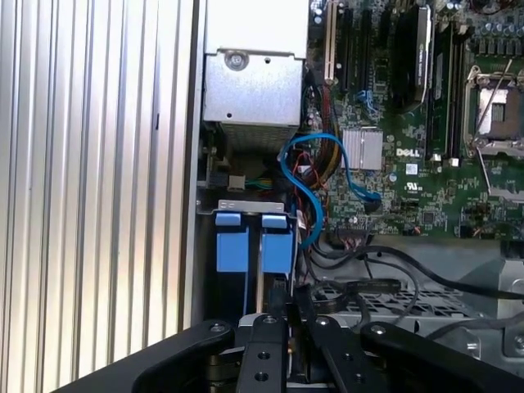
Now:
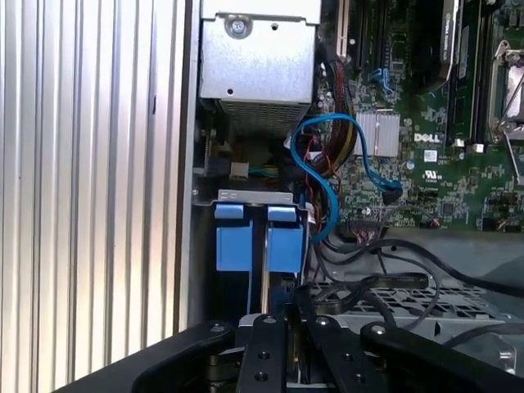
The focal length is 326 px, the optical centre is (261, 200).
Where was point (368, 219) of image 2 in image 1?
[355, 227]
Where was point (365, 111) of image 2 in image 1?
[351, 128]
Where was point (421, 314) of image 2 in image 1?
[401, 313]
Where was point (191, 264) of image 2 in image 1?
[195, 266]
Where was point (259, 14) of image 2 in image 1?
[255, 50]
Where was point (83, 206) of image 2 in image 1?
[90, 215]
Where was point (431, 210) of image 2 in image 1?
[413, 219]
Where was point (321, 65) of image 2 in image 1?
[310, 87]
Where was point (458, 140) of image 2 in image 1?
[435, 155]
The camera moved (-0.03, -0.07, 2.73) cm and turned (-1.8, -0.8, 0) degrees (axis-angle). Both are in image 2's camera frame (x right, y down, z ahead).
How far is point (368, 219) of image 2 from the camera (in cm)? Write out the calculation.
Match in image 1: (355, 227)
Lens distortion: small
Corrected for the turn = (355, 227) rotated by (1.8, 0.8, 0) degrees = (360, 217)
Disparity in x = 360 - 368 = -8 px, too small to triangulate
Estimated depth: about 32.9 cm
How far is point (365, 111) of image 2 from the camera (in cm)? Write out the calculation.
Match in image 1: (351, 128)
Lens distortion: small
Corrected for the turn = (351, 128) rotated by (1.8, 0.8, 0) degrees = (357, 117)
Disparity in x = 357 - 365 = -8 px, too small to triangulate
Estimated depth: about 32.2 cm
